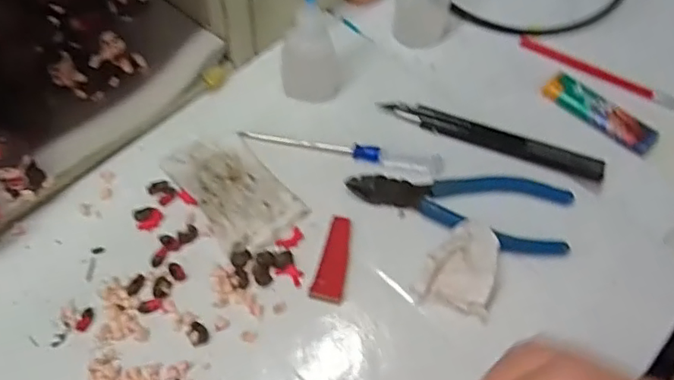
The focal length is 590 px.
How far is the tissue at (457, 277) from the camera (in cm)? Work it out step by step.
Opposite edges: (476, 220), (449, 307)
True size parallel to the image plane ≈ 4.9 cm
Size in pixels = sqrt((476 - 449)^2 + (307 - 220)^2) = 91 px
Depth = focal length * true size / size in pixels = 590 * 4.9 / 91 = 31.8 cm
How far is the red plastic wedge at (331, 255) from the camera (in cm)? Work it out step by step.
Opposite edges: (345, 217), (324, 301)
True size parallel to the image plane ≈ 4.8 cm
Size in pixels = sqrt((345 - 324)^2 + (301 - 217)^2) = 87 px
Depth = focal length * true size / size in pixels = 590 * 4.8 / 87 = 32.6 cm
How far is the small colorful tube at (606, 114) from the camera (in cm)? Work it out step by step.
Opposite edges: (547, 80), (653, 145)
True size parallel to the image plane ≈ 8.3 cm
Size in pixels = sqrt((653 - 547)^2 + (145 - 80)^2) = 124 px
Depth = focal length * true size / size in pixels = 590 * 8.3 / 124 = 39.5 cm
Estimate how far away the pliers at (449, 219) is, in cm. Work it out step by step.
Opposite edges: (352, 177), (566, 252)
True size parallel to the image plane ≈ 13.4 cm
Size in pixels = sqrt((566 - 352)^2 + (252 - 177)^2) = 227 px
Depth = focal length * true size / size in pixels = 590 * 13.4 / 227 = 34.8 cm
